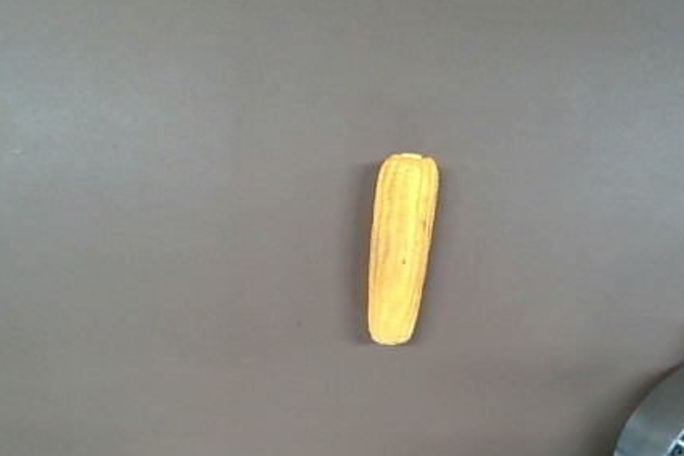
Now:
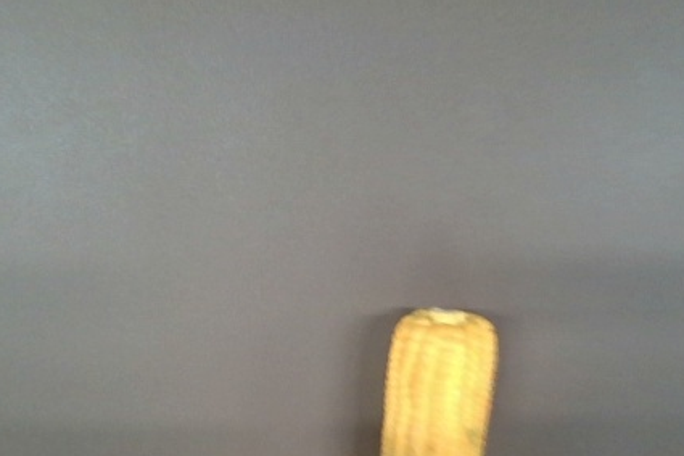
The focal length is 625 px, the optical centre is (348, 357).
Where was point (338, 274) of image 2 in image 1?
[348, 137]
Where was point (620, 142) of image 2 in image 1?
[511, 65]
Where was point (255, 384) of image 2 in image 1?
[294, 204]
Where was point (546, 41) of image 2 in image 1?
[469, 4]
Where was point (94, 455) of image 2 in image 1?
[191, 248]
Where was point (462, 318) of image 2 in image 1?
[420, 156]
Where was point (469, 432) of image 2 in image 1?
[422, 222]
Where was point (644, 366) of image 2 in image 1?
[528, 202]
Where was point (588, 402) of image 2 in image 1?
[495, 223]
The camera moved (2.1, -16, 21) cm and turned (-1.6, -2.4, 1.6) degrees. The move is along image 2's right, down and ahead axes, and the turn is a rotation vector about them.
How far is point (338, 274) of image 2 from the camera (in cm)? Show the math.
Match in image 1: (348, 137)
Lens distortion: small
Without the rotation = (348, 137) rotated by (1.6, 2.4, -1.6) degrees = (368, 117)
Disparity in y = 117 - 274 = -157 px
Pixels from centre = 117 - 357 = -240 px
Depth = (focal length · move down - pixels from centre · move ahead) / disparity = (625 · (-16) - (-240) · 21) / (-157) = (-10000 - (-5040)) / (-157) = -4960 / (-157) = 31.6 cm
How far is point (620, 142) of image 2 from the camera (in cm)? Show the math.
Match in image 1: (511, 65)
Lens distortion: small
Without the rotation = (511, 65) rotated by (1.6, 2.4, -1.6) degrees = (533, 35)
Disparity in y = 35 - 142 = -107 px
Pixels from centre = 35 - 357 = -322 px
Depth = (focal length · move down - pixels from centre · move ahead) / disparity = (625 · (-16) - (-322) · 21) / (-107) = (-10000 - (-6762)) / (-107) = -3238 / (-107) = 30.3 cm
